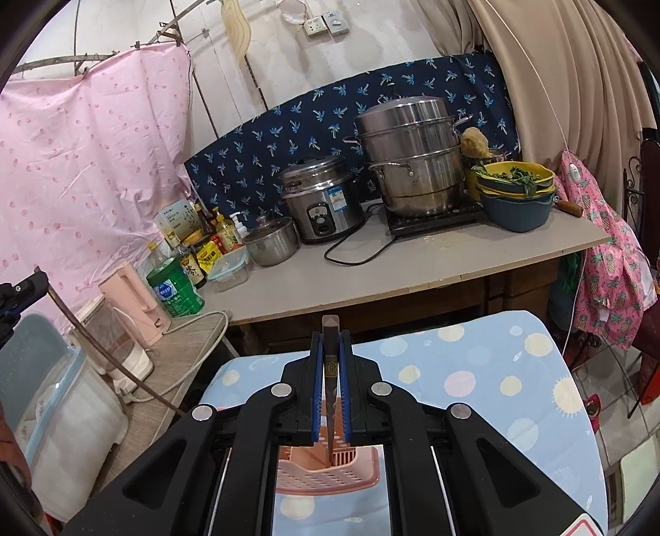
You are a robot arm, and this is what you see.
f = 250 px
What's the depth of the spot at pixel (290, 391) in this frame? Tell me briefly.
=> About 0.075 metres from the camera.
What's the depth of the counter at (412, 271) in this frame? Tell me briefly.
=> About 0.548 metres from the camera.
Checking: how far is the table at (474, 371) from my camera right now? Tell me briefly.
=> The depth is 0.323 metres.
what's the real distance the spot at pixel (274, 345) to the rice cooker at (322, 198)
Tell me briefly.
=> Close to 0.489 metres.
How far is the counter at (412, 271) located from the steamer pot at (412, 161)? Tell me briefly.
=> Around 0.275 metres.
